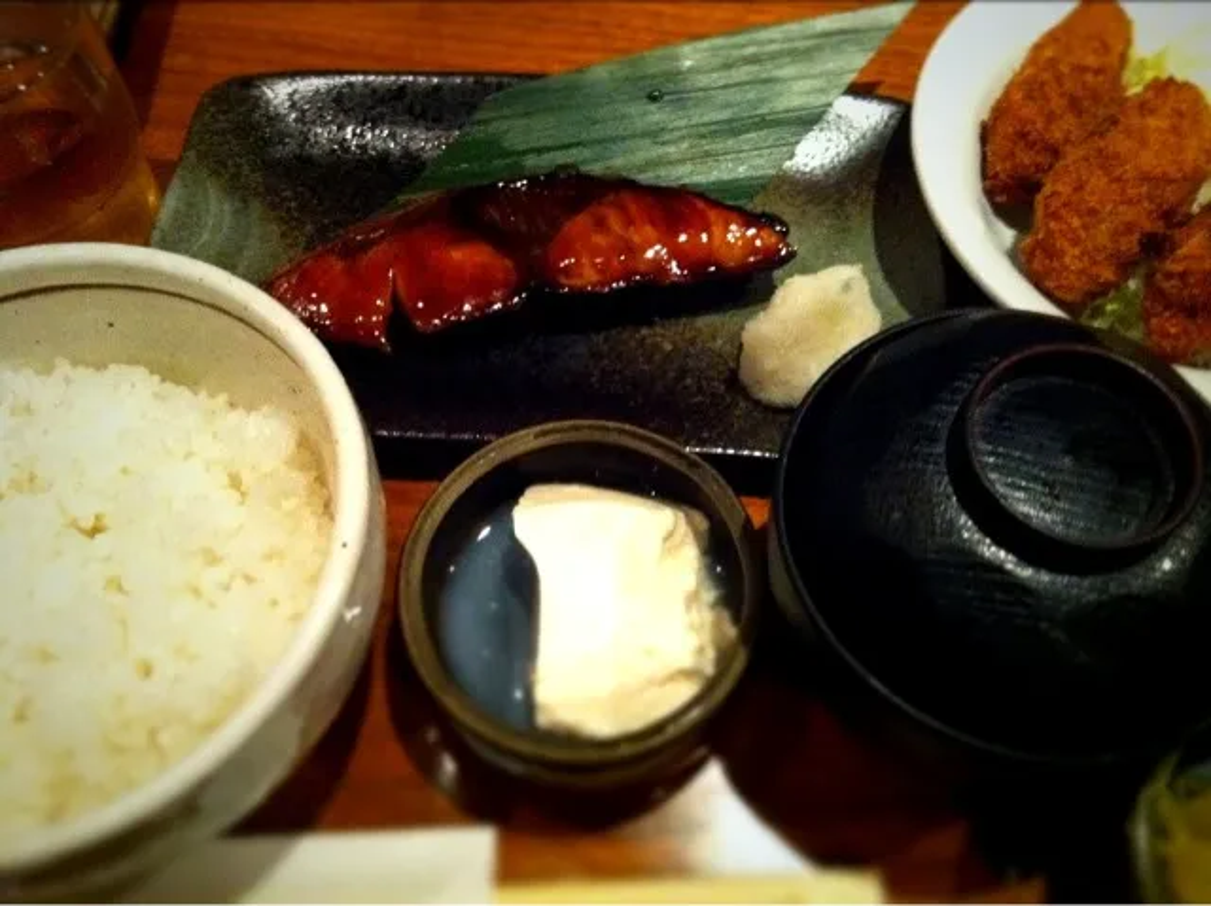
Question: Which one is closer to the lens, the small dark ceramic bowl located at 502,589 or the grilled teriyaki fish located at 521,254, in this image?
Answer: Looks like the small dark ceramic bowl.

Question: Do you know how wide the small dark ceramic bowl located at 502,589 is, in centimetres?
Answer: I'd estimate 8.3 centimetres.

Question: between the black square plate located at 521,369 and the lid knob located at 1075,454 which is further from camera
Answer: The more distant is the black square plate.

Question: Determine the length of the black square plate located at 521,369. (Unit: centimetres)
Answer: I make the black square plate located at 521,369 about 22.5 centimetres.

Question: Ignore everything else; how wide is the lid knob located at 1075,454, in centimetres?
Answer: That'd be about 5.2 centimetres.

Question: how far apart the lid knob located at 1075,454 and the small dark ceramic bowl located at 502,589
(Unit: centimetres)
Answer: About 13.3 centimetres apart.

